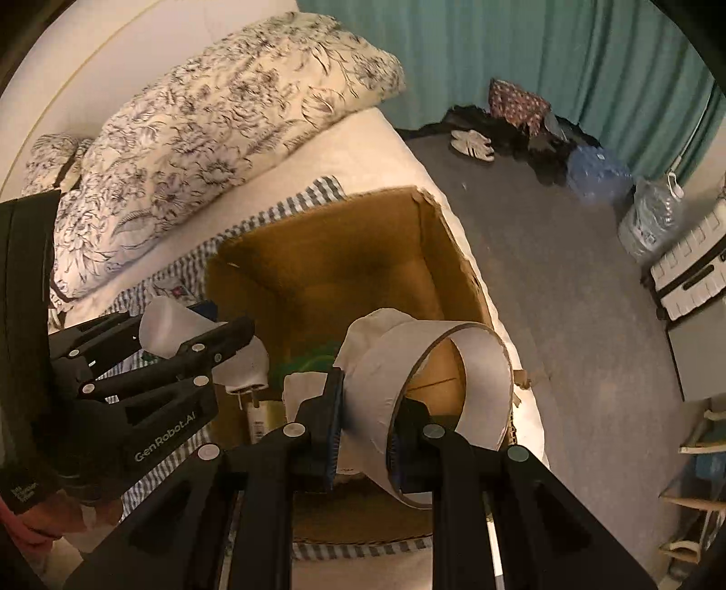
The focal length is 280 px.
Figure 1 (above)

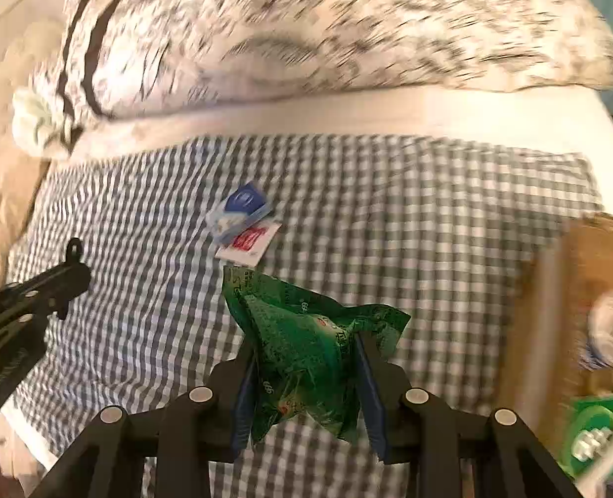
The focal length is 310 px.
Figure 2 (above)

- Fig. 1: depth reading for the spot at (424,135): 128 cm
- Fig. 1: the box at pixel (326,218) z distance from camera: 25 cm
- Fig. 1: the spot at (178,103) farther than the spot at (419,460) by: 37 cm
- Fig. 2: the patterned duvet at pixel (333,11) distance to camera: 31 cm
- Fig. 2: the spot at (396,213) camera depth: 31 cm
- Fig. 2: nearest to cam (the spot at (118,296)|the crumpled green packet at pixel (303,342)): The crumpled green packet at pixel (303,342)
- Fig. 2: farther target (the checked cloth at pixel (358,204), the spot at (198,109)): The spot at (198,109)
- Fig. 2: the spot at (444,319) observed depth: 26 cm
